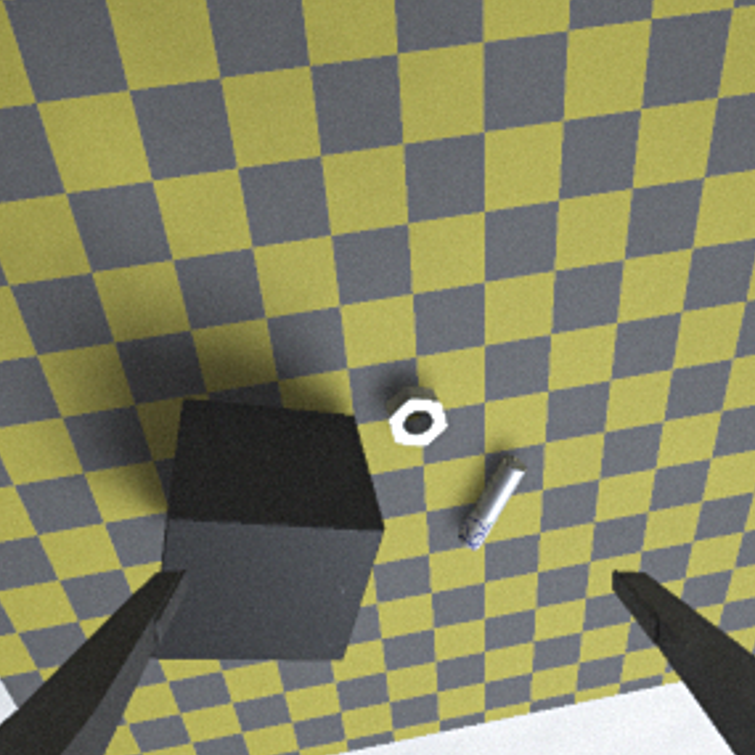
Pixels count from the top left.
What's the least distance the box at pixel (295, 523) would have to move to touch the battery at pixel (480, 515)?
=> 5.8 centimetres.
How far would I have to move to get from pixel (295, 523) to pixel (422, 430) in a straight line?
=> 7.4 centimetres.
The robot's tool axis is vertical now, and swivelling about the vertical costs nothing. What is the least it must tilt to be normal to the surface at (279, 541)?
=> 0 deg.
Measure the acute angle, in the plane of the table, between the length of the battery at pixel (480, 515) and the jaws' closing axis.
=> 68 deg.
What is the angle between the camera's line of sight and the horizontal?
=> 56 deg.
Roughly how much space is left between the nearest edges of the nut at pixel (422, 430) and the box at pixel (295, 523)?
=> 1.2 centimetres.
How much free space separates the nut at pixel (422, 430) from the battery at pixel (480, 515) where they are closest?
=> 3.6 centimetres.
